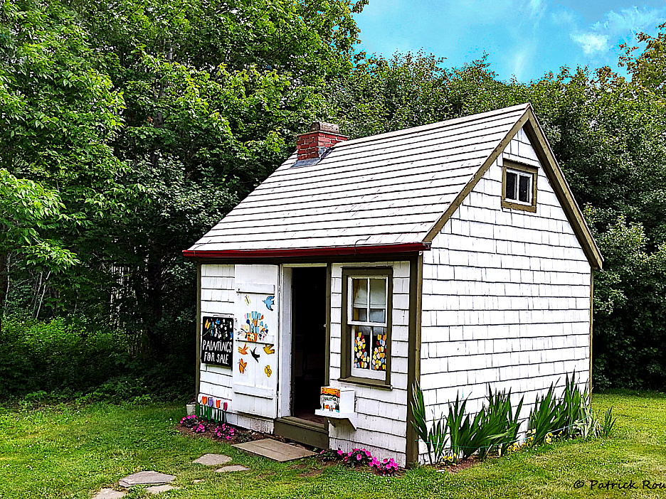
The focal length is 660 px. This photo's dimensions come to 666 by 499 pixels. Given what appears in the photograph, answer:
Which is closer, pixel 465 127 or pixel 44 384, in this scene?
pixel 465 127

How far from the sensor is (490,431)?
789cm

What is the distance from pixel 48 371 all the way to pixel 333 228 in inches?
314

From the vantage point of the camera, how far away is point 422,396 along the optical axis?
23.6ft

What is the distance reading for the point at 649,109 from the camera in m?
16.9

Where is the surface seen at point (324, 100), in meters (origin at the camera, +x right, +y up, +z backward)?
(-0.22, 3.71, -16.31)

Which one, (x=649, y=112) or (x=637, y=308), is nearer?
(x=637, y=308)

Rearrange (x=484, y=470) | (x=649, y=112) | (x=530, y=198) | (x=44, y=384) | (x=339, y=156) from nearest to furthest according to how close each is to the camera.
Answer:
1. (x=484, y=470)
2. (x=530, y=198)
3. (x=339, y=156)
4. (x=44, y=384)
5. (x=649, y=112)

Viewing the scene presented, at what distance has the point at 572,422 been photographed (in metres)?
9.14

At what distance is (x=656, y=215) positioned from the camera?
1523 cm

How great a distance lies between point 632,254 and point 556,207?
17.5 ft

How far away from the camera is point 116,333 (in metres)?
14.9

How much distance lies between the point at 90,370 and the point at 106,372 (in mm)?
312

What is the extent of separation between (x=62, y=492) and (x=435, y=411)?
4.04 metres

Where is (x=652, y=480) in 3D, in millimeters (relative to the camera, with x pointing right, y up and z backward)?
(3397, -2458, -6970)

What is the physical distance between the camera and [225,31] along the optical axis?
52.3 ft

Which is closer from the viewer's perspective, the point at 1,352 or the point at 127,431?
the point at 127,431

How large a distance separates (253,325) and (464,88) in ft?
40.0

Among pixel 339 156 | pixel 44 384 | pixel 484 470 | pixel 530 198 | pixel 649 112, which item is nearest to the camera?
pixel 484 470

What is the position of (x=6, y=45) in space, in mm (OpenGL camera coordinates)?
(-5345, 3333, -10750)

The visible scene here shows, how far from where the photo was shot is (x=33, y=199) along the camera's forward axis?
987 cm

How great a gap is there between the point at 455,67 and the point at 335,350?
1542cm

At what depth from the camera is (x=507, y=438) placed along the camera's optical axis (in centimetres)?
807
